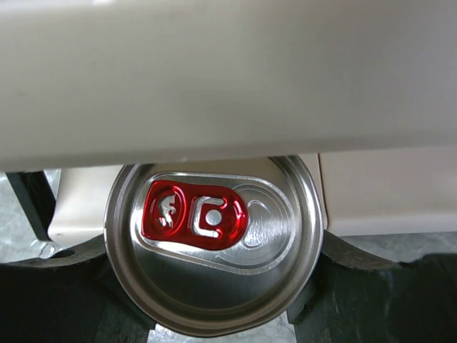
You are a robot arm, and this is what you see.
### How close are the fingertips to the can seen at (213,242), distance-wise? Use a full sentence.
Measured from the fingertips, the can seen at (213,242) is 7.0 centimetres away.

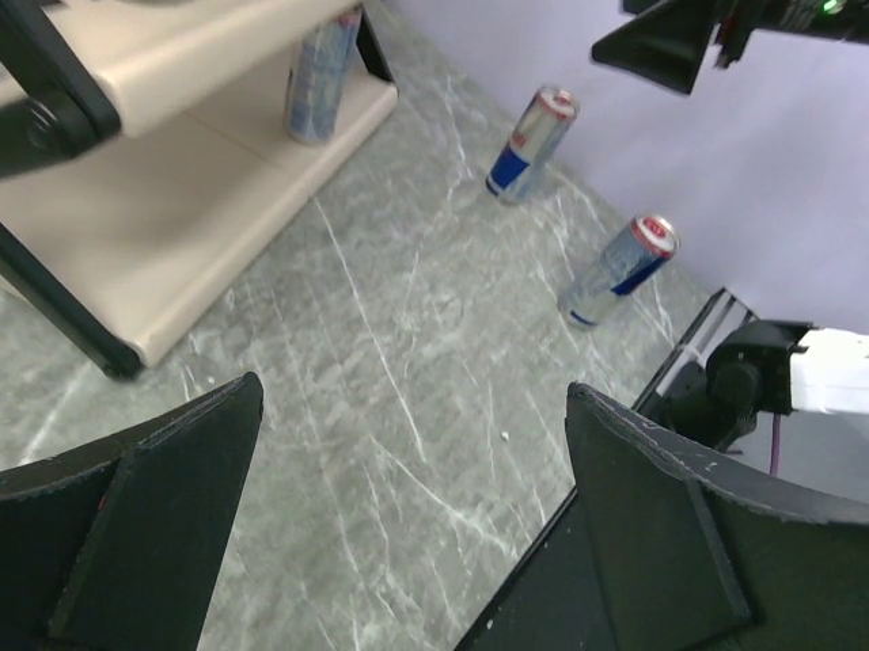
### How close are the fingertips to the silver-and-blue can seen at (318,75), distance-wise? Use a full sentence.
Measured from the fingertips, the silver-and-blue can seen at (318,75) is 42.9 centimetres away.

